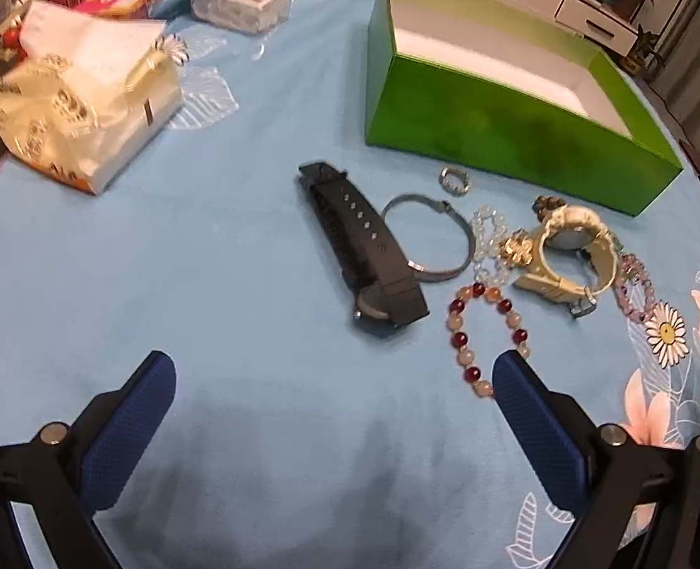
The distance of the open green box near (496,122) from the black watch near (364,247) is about 5.2 inches.
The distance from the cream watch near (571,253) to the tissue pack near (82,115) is 12.9 inches.
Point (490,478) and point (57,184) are 11.6 inches apart.
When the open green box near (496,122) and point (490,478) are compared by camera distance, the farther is the open green box near (496,122).
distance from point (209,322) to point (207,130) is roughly 5.2 inches
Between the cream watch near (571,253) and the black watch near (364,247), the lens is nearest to the black watch.
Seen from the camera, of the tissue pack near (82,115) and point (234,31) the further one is point (234,31).
